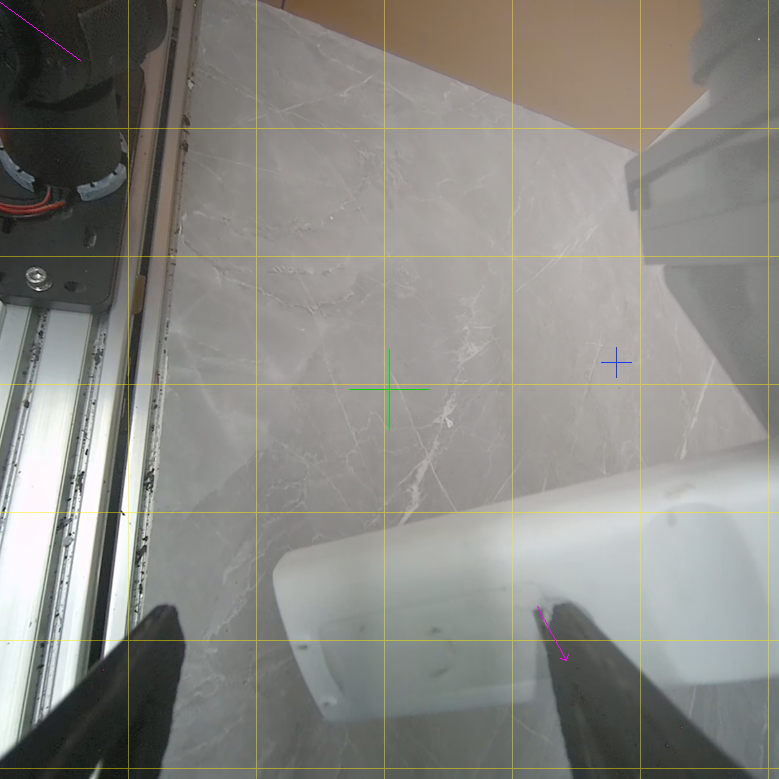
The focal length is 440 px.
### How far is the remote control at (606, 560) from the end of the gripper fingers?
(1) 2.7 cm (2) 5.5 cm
2

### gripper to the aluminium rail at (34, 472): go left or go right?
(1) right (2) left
2

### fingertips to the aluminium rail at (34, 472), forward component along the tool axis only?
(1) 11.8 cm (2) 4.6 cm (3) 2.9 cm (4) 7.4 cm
1

